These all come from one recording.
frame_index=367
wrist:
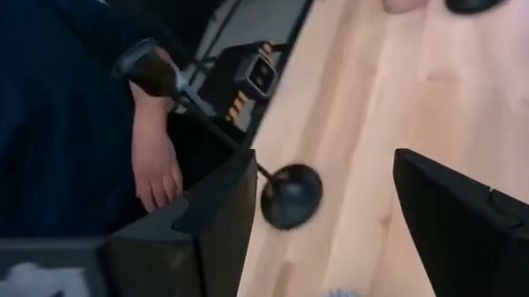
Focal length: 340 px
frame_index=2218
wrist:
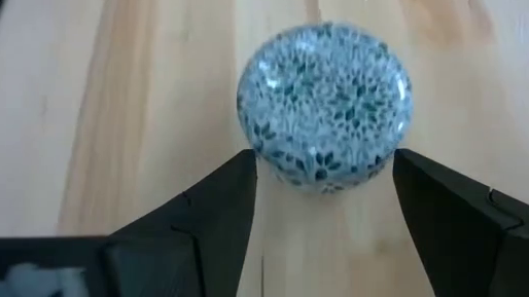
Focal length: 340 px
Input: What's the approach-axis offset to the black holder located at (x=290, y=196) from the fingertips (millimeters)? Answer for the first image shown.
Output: Approximately 170 mm
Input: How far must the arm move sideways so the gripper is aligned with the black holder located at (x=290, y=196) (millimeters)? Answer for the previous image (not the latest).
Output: 21 mm left
